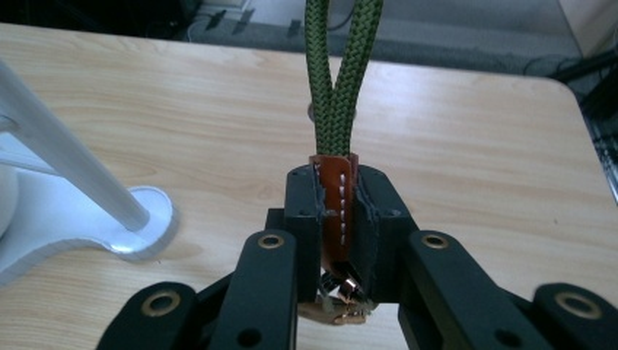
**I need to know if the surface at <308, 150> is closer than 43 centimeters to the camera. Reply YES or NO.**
YES

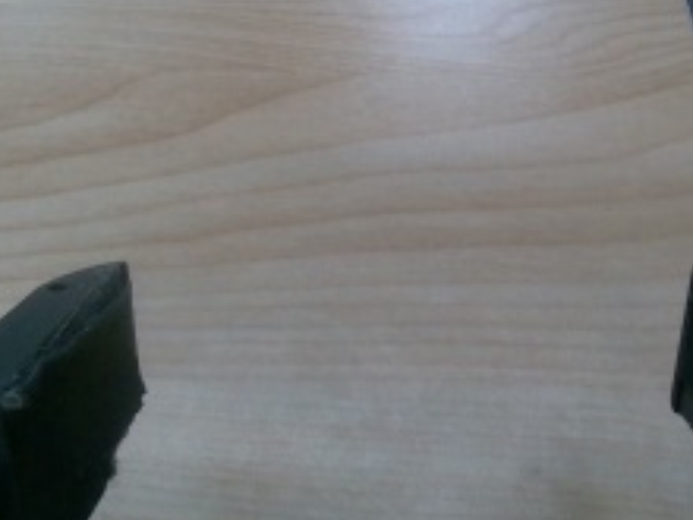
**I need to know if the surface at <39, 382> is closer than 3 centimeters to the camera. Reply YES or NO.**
NO

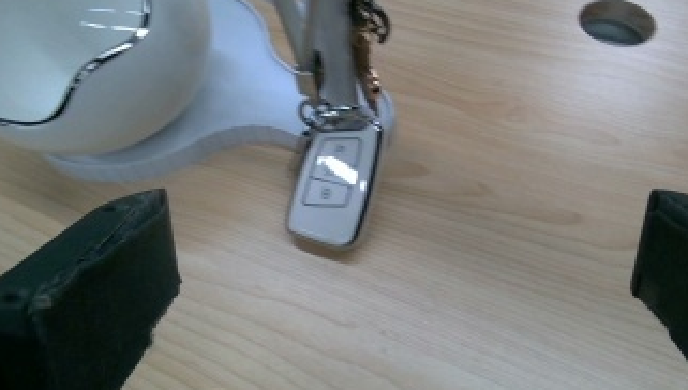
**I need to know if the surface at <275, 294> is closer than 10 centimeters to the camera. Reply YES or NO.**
NO

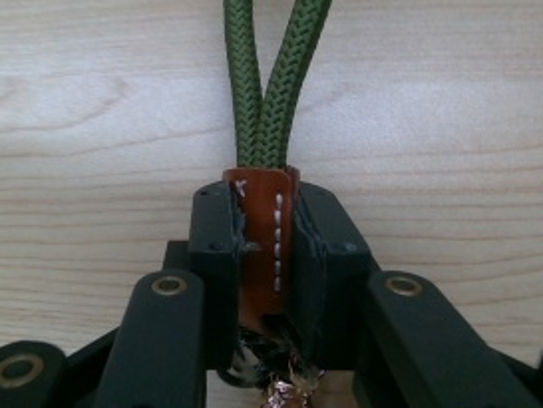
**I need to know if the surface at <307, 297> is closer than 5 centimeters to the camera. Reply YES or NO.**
NO

